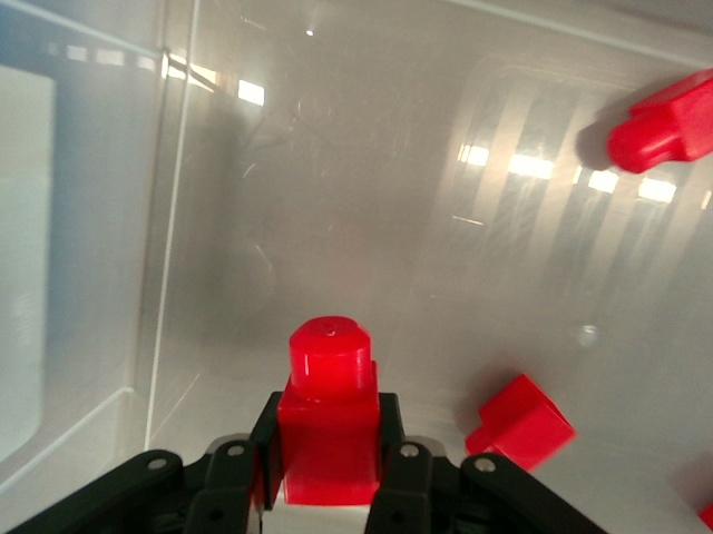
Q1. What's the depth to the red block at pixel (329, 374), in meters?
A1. It's about 0.131 meters away.

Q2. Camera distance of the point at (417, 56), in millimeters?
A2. The point at (417, 56) sits about 211 millimeters away.

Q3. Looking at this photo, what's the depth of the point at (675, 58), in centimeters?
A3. Approximately 21.3 centimeters.

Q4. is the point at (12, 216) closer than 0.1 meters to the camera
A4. No

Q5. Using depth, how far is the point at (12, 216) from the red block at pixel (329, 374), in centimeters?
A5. Somewhere around 13.3 centimeters.

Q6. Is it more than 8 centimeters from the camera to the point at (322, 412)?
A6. Yes

